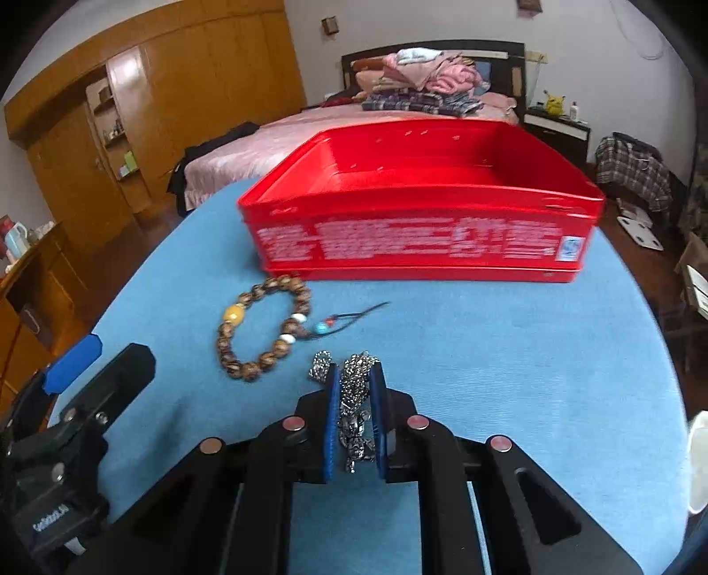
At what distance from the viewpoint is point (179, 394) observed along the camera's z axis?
0.147 metres

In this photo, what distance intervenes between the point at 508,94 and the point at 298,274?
2319mm

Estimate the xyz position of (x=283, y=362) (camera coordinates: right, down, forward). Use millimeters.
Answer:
(-42, 36, 154)

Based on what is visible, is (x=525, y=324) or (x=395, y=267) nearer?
(x=525, y=324)

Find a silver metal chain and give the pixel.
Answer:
(354, 398)

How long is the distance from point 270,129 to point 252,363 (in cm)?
173.5

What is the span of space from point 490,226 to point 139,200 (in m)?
3.381

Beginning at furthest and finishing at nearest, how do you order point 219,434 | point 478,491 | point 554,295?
point 554,295
point 219,434
point 478,491

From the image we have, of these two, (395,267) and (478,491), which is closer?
(478,491)

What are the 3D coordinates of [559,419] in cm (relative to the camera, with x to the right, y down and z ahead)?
(10.2, 5.8, 9.7)

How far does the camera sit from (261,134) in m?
1.298

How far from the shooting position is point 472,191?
12.7 cm

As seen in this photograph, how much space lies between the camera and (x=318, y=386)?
139 millimetres

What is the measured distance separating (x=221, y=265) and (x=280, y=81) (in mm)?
3708

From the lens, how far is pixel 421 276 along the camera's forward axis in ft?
0.583

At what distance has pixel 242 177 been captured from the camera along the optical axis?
77.2 cm

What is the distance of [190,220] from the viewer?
1.198 feet

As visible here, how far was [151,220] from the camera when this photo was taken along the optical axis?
2.315 meters
